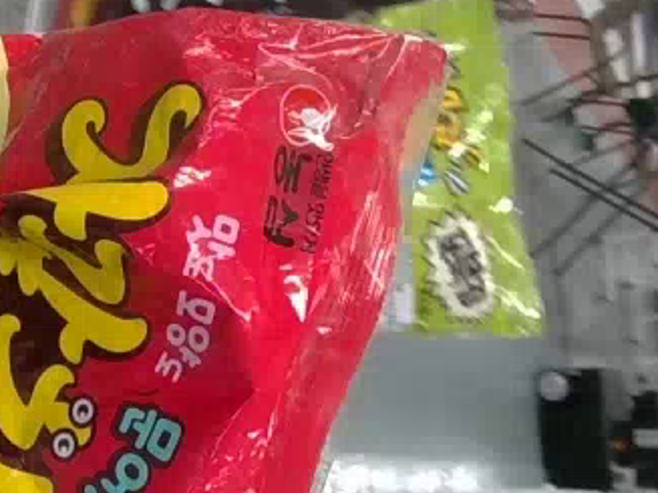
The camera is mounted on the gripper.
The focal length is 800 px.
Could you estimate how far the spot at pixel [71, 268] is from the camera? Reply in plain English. Depth: 17.2 centimetres.
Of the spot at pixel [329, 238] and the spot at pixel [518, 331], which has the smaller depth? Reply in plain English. Should be the spot at pixel [329, 238].
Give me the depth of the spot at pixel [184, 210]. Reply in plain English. 16.3 centimetres, roughly.
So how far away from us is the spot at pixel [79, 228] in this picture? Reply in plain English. 16.5 centimetres or so.
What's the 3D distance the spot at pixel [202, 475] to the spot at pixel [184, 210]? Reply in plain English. It's about 5.4 centimetres.
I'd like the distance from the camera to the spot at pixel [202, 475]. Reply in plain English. Maybe 15.9 centimetres.
